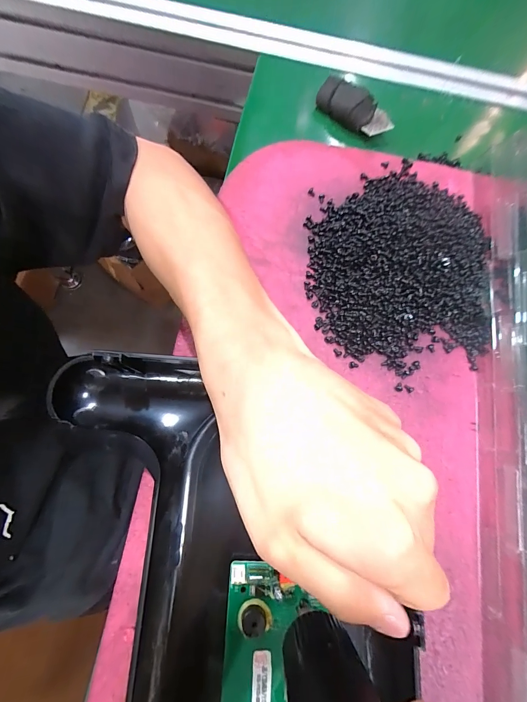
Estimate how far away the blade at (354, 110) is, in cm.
27.2
